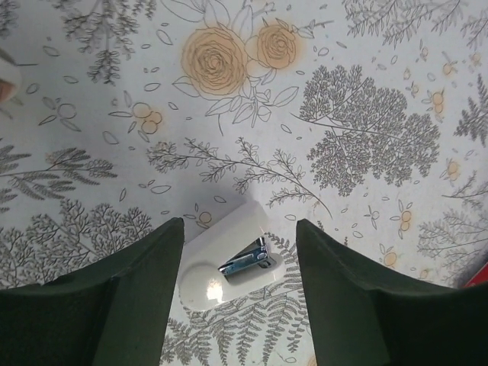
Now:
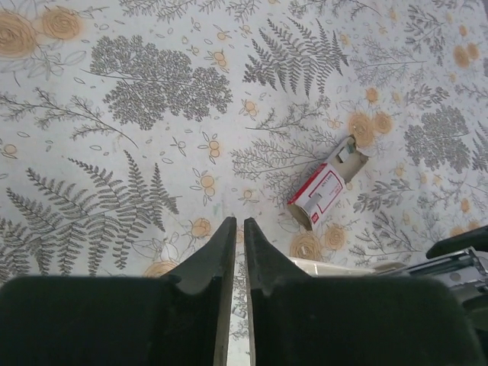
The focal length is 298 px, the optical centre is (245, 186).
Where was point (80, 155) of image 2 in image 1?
[273, 226]
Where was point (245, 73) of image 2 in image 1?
[459, 123]
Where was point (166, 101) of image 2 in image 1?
[371, 159]
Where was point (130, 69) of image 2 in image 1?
[342, 115]
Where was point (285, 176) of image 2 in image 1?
[464, 254]
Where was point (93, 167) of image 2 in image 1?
[284, 241]
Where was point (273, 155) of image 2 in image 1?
[459, 230]
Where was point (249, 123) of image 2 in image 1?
[447, 190]
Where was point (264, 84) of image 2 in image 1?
[474, 138]
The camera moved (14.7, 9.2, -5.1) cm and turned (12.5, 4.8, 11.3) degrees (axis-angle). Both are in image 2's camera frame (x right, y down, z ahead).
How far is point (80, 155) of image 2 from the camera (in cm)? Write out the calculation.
Match in image 1: (273, 226)
Lens distortion: small
Without the rotation = (273, 226) rotated by (-12.5, -4.8, -11.3) degrees = (263, 290)
Shift in x = 263 - 80 = 183 px
Pixels from centre = 263 - 245 = 18 px
Depth = (focal length * move right - pixels from centre * move ahead) / shift = (298 * 14.7 - 18 * (-5.1)) / 183 = (4380.6 - (-91.8)) / 183 = 4472.4 / 183 = 24.4 cm
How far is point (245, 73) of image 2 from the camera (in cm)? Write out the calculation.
Match in image 1: (459, 123)
Lens distortion: small
Without the rotation = (459, 123) rotated by (-12.5, -4.8, -11.3) degrees = (408, 155)
Shift in x = 408 - 245 = 163 px
Pixels from centre = 408 - 245 = 163 px
Depth = (focal length * move right - pixels from centre * move ahead) / shift = (298 * 14.7 - 163 * (-5.1)) / 163 = (4380.6 - (-831.3)) / 163 = 5211.9 / 163 = 32.0 cm
